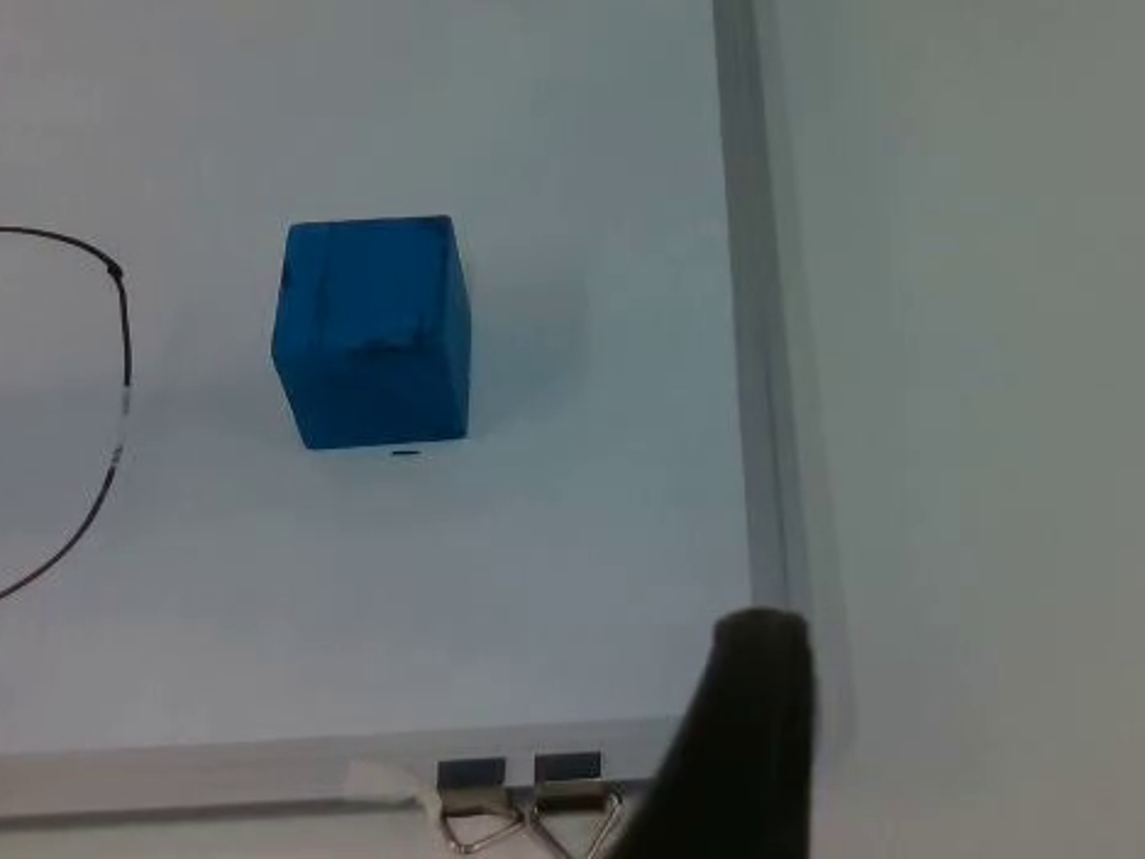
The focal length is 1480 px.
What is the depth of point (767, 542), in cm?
43.0
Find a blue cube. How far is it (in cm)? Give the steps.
Location: (369, 347)
Endpoints: (365, 219), (375, 441)
Apparent size = sqrt((375 - 365)^2 + (441 - 219)^2) = 222 px
True size ≈ 6.6 cm
Depth = focal length * true size / apparent size = 1480 * 6.6 / 222 = 44.0 cm
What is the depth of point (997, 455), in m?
0.451
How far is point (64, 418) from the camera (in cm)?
46.5
